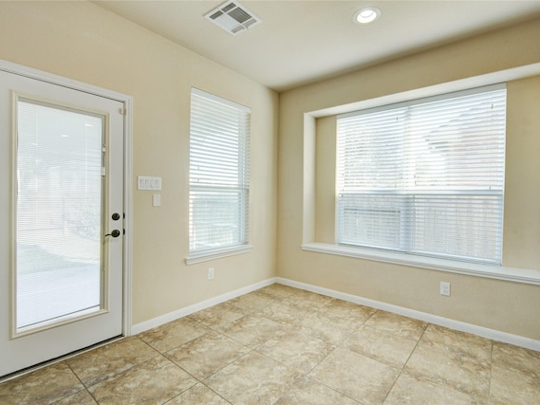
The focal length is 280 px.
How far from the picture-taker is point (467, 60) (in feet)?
8.43

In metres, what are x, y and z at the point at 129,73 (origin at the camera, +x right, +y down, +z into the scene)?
(-1.25, -1.15, 2.55)

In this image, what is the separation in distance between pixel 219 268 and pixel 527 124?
3476 millimetres

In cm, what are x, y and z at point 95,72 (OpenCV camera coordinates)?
(-142, -106, 235)

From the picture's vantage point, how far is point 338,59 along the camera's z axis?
120 inches

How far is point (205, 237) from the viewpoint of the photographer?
129 inches

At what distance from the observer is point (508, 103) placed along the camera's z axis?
2.60 metres

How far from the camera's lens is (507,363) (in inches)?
82.4

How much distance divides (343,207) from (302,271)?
3.48 ft

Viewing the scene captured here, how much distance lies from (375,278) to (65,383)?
292 centimetres

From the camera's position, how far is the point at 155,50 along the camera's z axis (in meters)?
2.71

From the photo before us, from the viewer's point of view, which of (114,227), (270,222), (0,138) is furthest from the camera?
(270,222)

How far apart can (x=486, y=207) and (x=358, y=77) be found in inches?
78.5

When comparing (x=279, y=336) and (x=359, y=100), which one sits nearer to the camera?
(x=279, y=336)

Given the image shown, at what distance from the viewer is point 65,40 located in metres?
2.18

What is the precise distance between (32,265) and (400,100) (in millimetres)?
3775

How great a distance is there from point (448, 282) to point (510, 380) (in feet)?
3.13

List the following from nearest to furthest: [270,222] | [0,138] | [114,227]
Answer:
[0,138]
[114,227]
[270,222]

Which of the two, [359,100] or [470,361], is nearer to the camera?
[470,361]

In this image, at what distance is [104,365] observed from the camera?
213 cm

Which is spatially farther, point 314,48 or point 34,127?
point 314,48

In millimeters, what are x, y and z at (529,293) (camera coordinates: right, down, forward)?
(2235, 785, 2321)

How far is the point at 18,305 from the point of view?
2.02 meters
